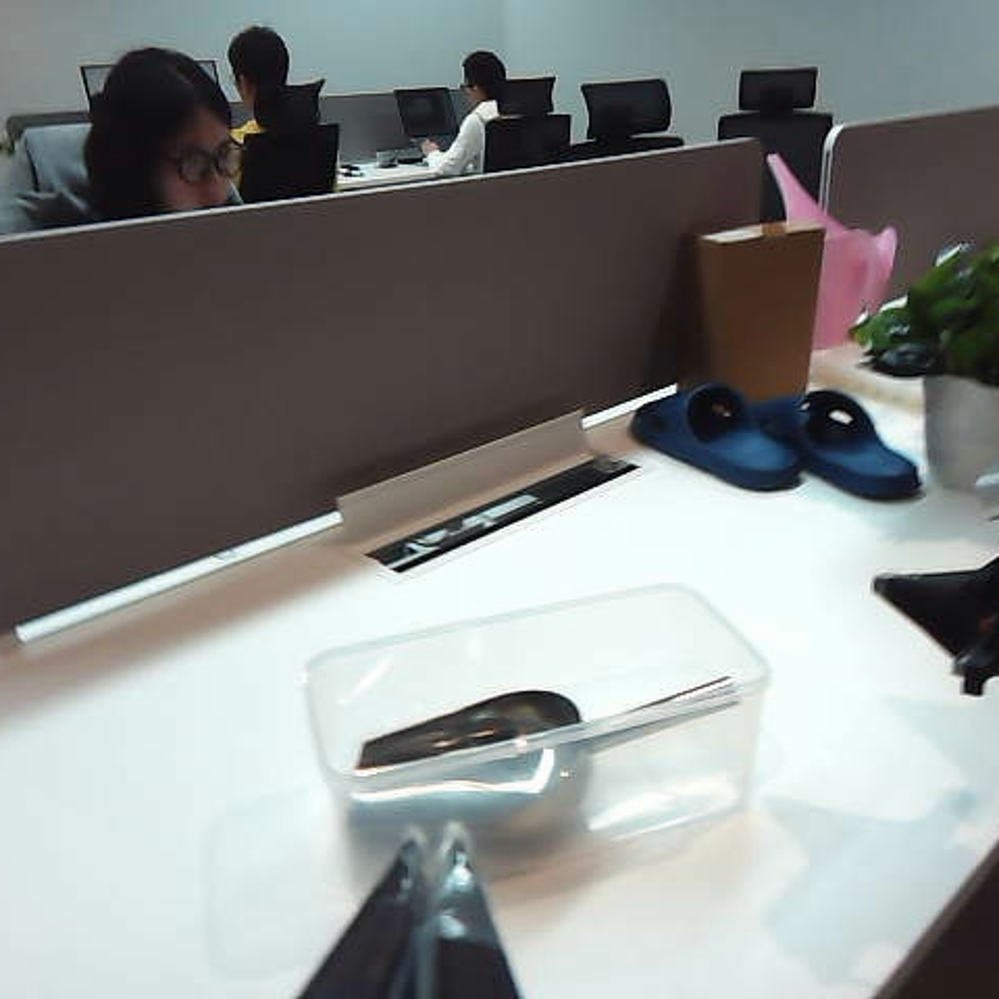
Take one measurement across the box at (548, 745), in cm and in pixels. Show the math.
Real size ≈ 17.0 cm
Edges: (522, 613), (571, 856)
Size in pixels = √((571 − 522)² + (856 − 613)²) = 248 px
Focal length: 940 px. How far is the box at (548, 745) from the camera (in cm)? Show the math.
Distance from the camera = focal length × real size / size in pixels = 940 × 17.0 / 248 = 64.4 cm
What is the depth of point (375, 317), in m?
0.954
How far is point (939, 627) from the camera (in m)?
0.576
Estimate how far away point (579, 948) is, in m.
0.534
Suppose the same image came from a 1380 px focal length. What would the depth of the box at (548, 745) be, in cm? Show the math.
Distance from the camera = focal length × real size / size in pixels = 1380 × 17.0 / 248 = 94.6 cm
